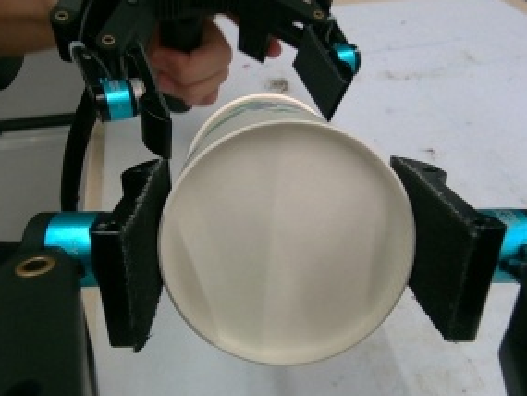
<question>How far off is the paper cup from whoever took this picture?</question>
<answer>84 millimeters</answer>
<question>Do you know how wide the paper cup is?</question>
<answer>53 millimeters</answer>
